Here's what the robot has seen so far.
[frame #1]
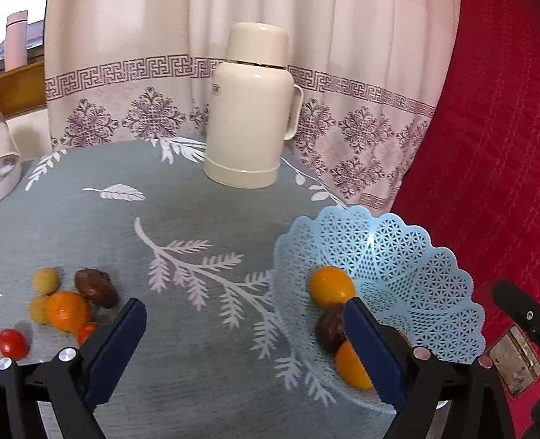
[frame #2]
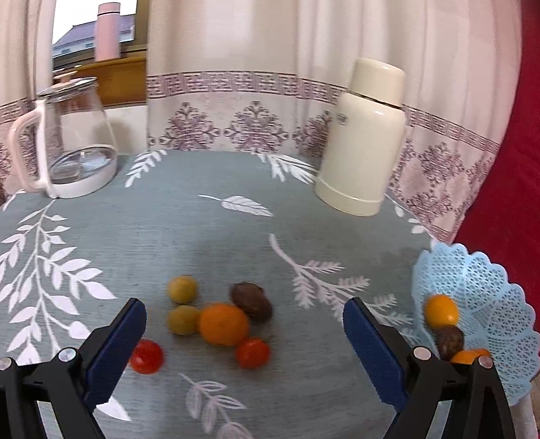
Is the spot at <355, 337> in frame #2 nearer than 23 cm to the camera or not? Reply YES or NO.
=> YES
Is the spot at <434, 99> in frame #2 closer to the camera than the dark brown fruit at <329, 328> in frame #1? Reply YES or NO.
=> NO
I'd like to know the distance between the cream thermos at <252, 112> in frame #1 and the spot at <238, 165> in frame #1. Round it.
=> 8 cm
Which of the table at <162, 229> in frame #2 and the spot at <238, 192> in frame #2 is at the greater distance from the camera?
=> the spot at <238, 192> in frame #2
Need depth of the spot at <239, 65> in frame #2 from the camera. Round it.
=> 48 cm
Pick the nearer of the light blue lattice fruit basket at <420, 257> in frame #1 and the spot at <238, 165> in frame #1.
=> the light blue lattice fruit basket at <420, 257> in frame #1
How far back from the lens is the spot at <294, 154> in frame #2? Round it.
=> 56 cm
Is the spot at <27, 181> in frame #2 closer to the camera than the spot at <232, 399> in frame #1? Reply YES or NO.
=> NO
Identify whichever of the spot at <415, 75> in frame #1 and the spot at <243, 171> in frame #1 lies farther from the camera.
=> the spot at <415, 75> in frame #1
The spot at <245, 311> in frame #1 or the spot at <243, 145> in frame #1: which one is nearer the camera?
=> the spot at <245, 311> in frame #1
